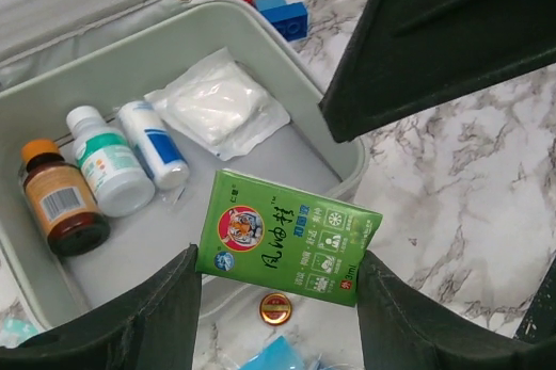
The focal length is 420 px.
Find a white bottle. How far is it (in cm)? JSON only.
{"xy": [120, 182], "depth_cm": 32.3}
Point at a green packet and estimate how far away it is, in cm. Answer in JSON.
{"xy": [275, 236], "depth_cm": 13.6}
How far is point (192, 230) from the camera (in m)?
0.35
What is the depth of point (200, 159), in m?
0.38
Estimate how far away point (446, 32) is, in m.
0.11
